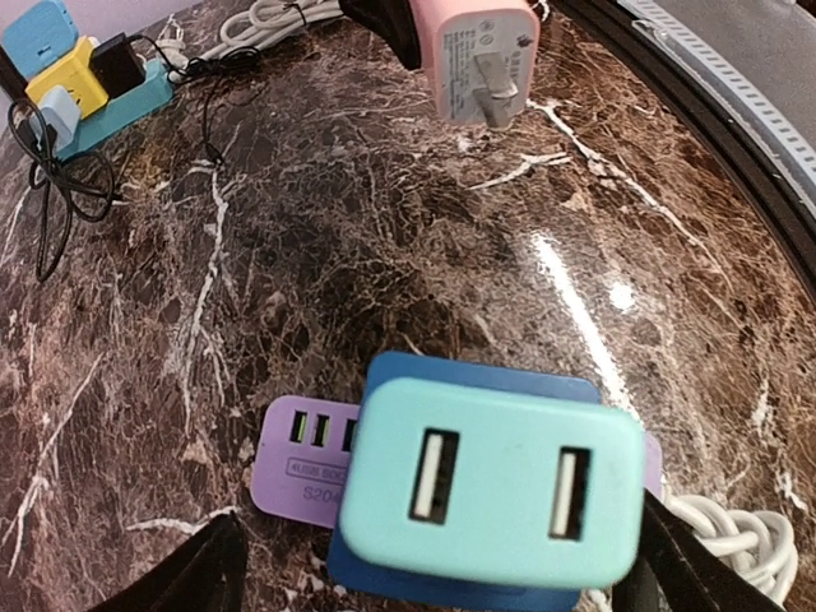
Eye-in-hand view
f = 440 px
A shout from the camera bounces off each object. Which of the plug located at (474, 51) or the teal adapter located at (491, 491) sends its echo back slower?
the plug
After applying np.flipud to the image, which would appear higher, the teal adapter located at (491, 491) or the plug located at (474, 51)?
the teal adapter
